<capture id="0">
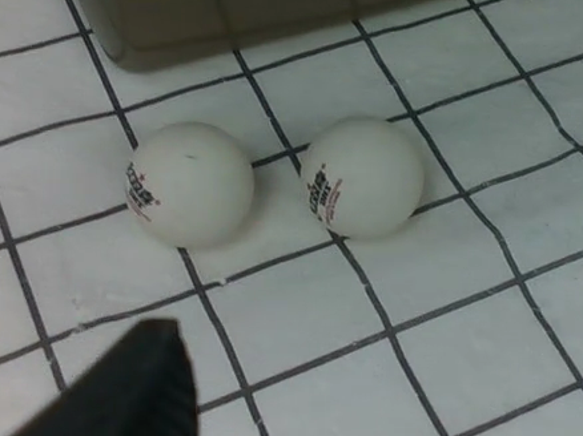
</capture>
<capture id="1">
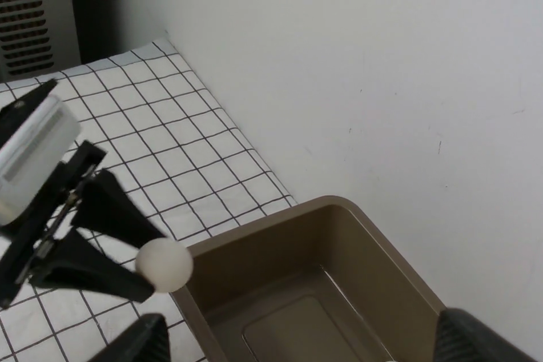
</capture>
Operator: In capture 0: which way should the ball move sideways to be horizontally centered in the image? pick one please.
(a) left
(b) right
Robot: (b) right
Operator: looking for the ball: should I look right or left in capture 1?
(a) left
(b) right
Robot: (a) left
